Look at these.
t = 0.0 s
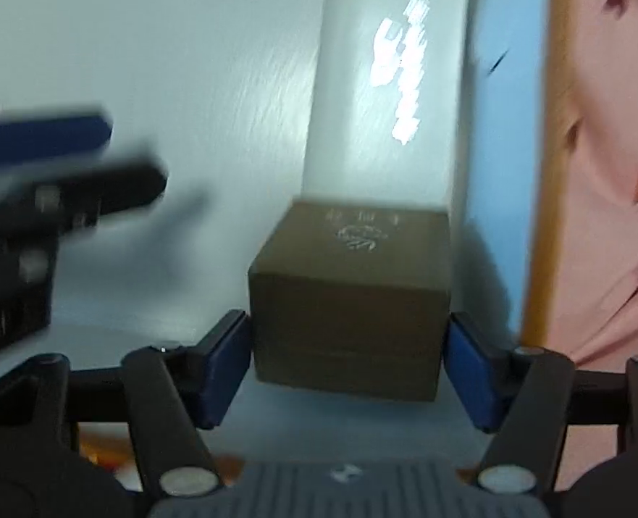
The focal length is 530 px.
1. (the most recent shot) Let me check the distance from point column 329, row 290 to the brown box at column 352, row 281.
About 5 mm.
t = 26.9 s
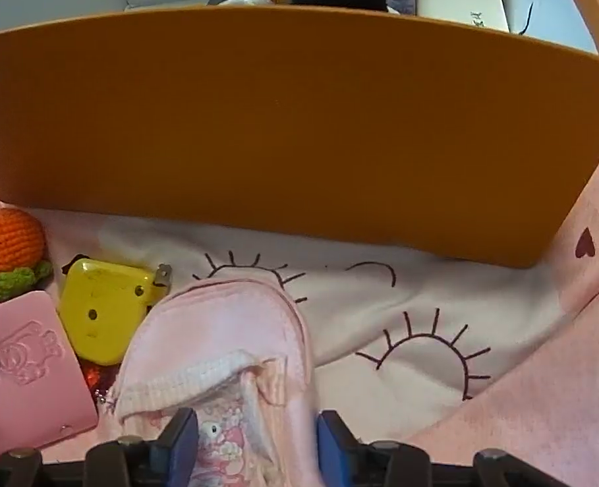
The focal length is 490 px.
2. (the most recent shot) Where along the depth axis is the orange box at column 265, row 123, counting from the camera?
About 158 mm.
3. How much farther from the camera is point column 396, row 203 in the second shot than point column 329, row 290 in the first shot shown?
61 mm.
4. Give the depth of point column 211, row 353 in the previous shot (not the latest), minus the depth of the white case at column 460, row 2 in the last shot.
-162 mm.
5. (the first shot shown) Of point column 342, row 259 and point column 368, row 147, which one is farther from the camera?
Point column 368, row 147.
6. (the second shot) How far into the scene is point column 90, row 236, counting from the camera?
About 219 mm.
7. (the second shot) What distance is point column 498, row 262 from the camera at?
About 194 mm.
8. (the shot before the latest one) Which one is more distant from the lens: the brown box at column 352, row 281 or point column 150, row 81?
Point column 150, row 81.
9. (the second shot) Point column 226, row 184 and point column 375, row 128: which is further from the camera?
Point column 226, row 184.
